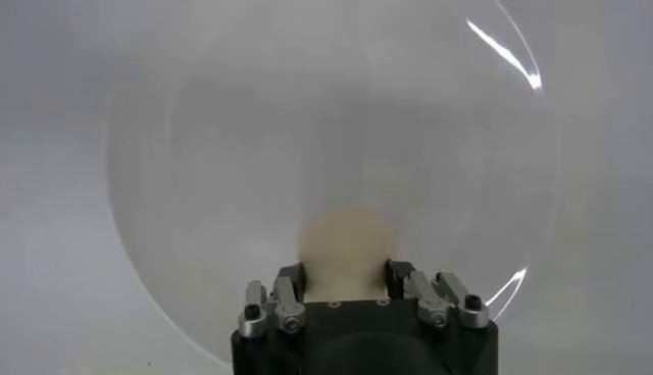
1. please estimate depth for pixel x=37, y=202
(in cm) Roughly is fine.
22 cm
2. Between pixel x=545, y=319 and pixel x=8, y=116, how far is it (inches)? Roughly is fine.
17 in
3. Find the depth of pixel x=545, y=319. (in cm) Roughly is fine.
27 cm
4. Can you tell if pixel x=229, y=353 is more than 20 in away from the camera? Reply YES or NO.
NO
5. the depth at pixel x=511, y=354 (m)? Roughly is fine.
0.26 m
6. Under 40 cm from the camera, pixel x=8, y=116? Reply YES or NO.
YES
